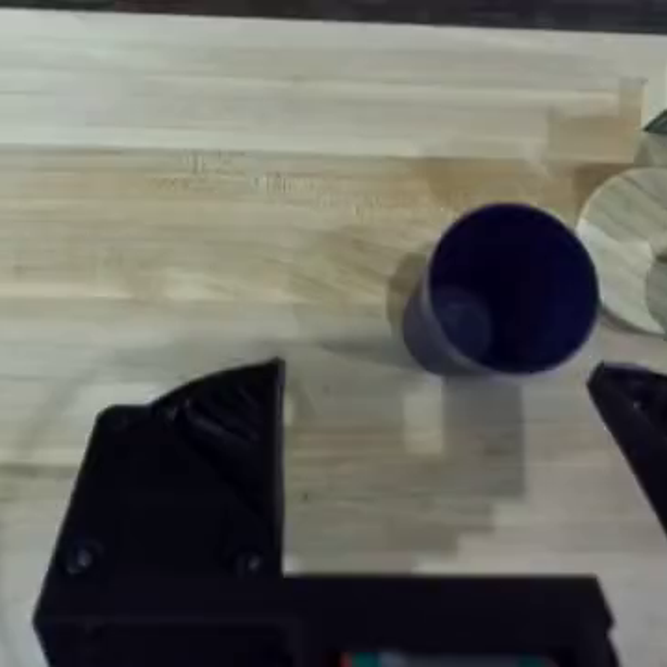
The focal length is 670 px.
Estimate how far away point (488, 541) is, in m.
0.37
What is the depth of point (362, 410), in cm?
38.0
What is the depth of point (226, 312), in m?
0.39
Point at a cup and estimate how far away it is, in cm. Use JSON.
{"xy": [501, 314], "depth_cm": 37.4}
